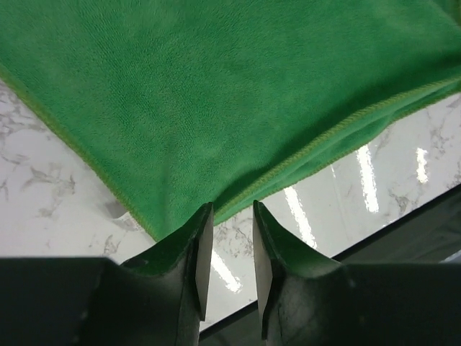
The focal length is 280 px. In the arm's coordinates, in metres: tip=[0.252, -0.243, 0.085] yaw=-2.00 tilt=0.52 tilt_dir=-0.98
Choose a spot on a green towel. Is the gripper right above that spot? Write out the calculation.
Green towel: pixel (216, 94)
Spot straight below the gripper: (207, 164)
Error right in the image ~ 0.007 m
Error up in the image ~ 0.049 m
Image right, in the arm's axes = (cos(yaw), sin(yaw)) = (cos(-2.00), sin(-2.00)) = (-0.416, -0.909)
Image up, in the arm's axes = (-sin(yaw), cos(yaw)) = (0.909, -0.416)
Move = error right * image right + error up * image up = 0.007 * (-0.416, -0.909) + 0.049 * (0.909, -0.416) = (0.042, -0.027) m
Target = tip + move = (0.252, -0.243) + (0.042, -0.027) = (0.294, -0.270) m
Distance to move = sqrt(0.042**2 + (-0.027)**2) = 0.050 m
Lined up (within 0.02 m)? 0.050 >= 0.02, so no
